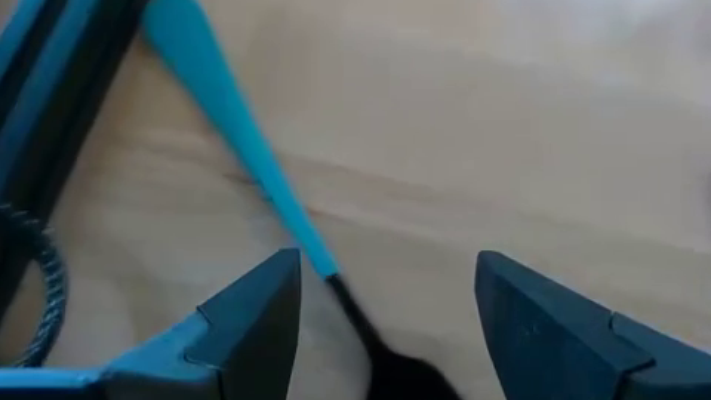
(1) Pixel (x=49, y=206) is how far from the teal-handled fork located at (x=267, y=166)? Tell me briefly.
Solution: Straight-line distance, the teal-handled fork located at (x=267, y=166) to pixel (x=49, y=206): 55 millimeters.
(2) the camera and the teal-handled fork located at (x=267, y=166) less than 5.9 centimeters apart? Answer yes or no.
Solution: no
